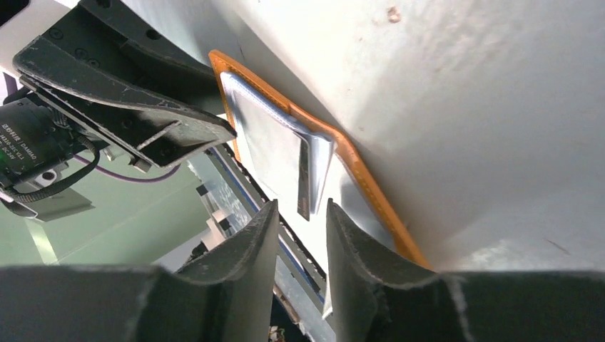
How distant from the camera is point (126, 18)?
0.639ft

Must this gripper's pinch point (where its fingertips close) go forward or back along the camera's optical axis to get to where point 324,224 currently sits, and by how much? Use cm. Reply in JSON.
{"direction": "forward", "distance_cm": 6.5}

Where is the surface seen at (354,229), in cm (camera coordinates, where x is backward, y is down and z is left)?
(-10.4, 2.0, -1.7)

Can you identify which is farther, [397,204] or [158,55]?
[158,55]

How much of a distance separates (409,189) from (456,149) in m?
0.03

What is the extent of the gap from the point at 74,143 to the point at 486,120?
0.960ft

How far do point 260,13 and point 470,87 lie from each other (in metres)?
0.10

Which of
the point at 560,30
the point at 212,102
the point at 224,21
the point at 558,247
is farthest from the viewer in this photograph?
the point at 212,102

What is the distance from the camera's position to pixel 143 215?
1.66m

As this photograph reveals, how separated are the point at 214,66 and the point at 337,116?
0.09m

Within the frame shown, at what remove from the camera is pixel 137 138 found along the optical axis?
0.672 ft

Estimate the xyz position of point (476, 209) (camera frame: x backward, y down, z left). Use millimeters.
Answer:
(-95, 12, -53)

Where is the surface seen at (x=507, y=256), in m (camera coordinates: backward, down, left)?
(-0.094, 0.026, -0.062)

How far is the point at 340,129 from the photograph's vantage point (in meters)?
0.13

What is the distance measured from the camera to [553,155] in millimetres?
68

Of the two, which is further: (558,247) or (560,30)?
(558,247)

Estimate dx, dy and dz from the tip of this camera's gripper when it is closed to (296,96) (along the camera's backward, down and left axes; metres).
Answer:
(-0.002, -0.054, 0.003)

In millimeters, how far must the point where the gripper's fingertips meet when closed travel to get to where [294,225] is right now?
145

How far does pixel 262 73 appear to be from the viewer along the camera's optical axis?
16.9cm

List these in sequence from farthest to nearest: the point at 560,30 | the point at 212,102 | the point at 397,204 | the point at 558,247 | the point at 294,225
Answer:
1. the point at 294,225
2. the point at 212,102
3. the point at 397,204
4. the point at 558,247
5. the point at 560,30

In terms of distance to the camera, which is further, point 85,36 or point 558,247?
point 85,36

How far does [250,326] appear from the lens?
6.8cm

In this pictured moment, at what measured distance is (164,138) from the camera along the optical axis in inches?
8.39

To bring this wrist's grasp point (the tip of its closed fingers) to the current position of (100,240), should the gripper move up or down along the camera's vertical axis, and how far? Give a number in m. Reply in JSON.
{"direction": "down", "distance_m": 0.343}

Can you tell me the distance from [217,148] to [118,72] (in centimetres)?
20.1

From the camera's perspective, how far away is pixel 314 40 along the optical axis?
116 mm

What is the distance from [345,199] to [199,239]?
7.086ft
